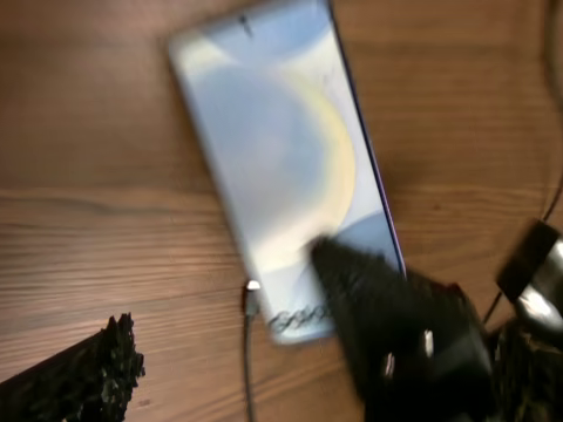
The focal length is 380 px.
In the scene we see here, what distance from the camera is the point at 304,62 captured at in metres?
0.168

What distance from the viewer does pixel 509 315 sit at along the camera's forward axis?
460 mm

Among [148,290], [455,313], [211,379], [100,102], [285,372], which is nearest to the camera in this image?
[455,313]

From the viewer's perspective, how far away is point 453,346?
163mm

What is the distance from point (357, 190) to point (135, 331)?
0.168 metres

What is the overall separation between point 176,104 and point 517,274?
198 millimetres

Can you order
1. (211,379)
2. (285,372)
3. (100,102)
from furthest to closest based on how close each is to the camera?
(285,372), (211,379), (100,102)

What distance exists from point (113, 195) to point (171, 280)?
6.5 cm

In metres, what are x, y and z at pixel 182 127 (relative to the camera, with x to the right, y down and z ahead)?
(-0.052, -0.045, 0.210)

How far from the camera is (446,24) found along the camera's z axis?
0.826ft

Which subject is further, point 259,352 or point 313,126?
point 259,352

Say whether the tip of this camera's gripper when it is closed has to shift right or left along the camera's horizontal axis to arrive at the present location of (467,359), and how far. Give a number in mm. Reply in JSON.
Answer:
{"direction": "right", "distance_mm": 74}

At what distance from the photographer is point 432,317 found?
16.9 centimetres

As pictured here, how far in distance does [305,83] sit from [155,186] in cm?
10.2

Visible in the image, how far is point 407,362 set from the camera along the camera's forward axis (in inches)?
6.75

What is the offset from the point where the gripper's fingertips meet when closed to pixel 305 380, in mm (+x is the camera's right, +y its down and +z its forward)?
(13, 117, 242)

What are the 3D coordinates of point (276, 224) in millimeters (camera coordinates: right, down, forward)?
(-2, 6, 184)

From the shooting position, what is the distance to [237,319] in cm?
27.8

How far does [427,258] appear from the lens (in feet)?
1.125

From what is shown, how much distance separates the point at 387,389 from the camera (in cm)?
17.3

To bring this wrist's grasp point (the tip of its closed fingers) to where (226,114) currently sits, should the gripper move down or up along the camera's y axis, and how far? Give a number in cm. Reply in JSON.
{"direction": "up", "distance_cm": 7.8}

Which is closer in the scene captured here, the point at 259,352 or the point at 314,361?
the point at 259,352

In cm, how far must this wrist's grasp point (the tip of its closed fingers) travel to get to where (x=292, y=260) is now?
9.4

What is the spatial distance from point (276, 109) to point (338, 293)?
9.2 cm

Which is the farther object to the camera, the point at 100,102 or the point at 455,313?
the point at 100,102

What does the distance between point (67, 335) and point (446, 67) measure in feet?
0.990

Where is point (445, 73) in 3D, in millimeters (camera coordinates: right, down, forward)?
(120, -101, 267)
